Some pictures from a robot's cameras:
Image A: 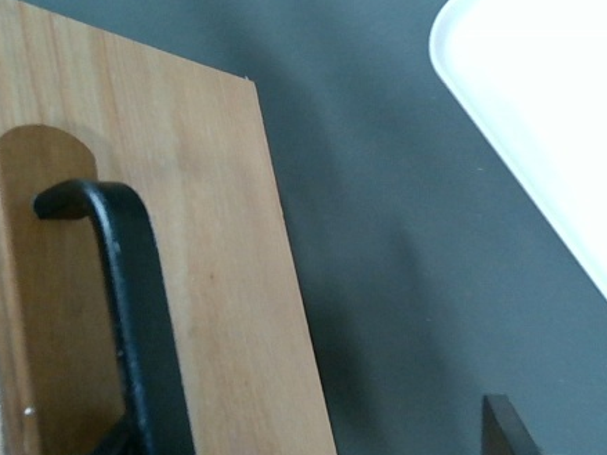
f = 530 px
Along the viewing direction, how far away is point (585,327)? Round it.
12 inches
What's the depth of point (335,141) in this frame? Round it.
16 inches
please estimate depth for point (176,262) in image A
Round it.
8 inches
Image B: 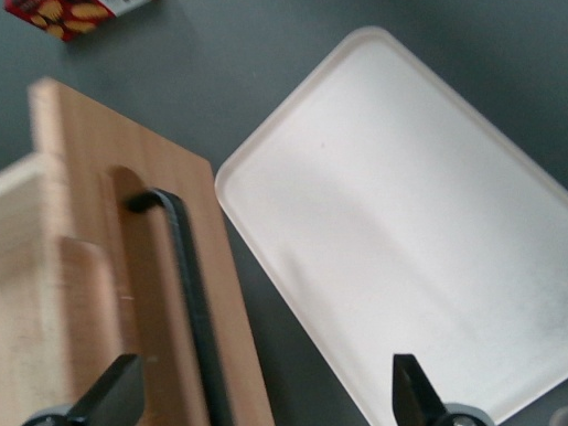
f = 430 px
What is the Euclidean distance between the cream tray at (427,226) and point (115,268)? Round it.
12 inches
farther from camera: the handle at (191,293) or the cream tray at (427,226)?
the cream tray
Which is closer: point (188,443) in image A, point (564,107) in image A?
point (188,443) in image A
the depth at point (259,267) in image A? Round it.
10 inches
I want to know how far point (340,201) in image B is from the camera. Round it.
18 inches
